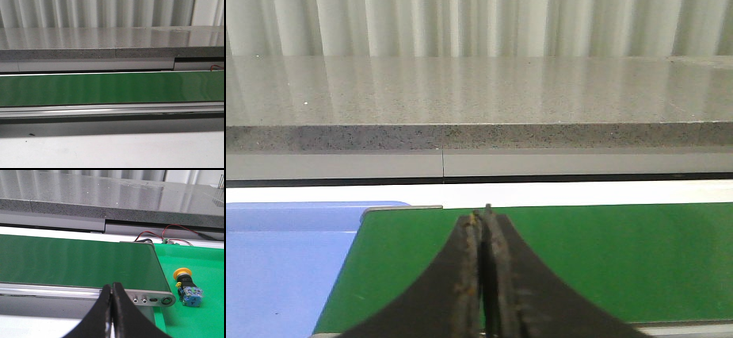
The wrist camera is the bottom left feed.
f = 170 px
Prompt: what's the side-to-side gap from the fingers to the button at <187, 286>
Use millimeters. Digits only. Positive means right.
Response: 139

Prompt: distance from camera to the button at <187, 286>? Use millimeters. Digits only.
Response: 320

